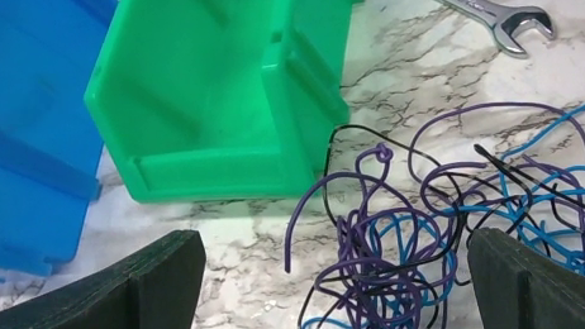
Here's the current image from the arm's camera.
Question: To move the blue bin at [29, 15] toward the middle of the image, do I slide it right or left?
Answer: right

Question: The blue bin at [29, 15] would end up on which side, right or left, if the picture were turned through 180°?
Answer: right

